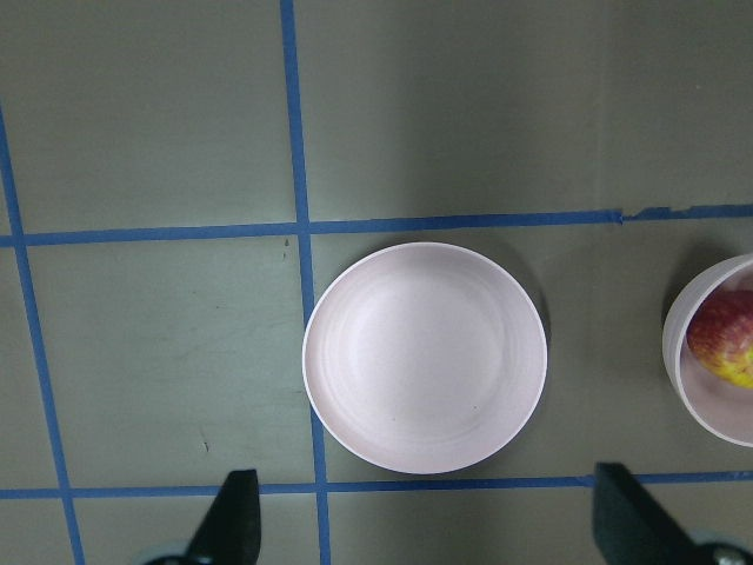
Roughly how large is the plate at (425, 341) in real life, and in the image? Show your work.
Real span ~ 19.8 cm
Edge pixels: (302, 358), (546, 358)
Span in the image = 546 - 302 = 244 px
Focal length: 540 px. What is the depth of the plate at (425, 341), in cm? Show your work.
Distance = focal length * real span / span in the image = 540 * 19.8 / 244 = 43.8 cm
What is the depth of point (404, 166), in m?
0.436
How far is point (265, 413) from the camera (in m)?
0.487
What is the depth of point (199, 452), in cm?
49.7
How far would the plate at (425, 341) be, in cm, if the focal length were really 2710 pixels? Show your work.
Distance = focal length * real span / span in the image = 2710 * 19.8 / 244 = 219.9 cm
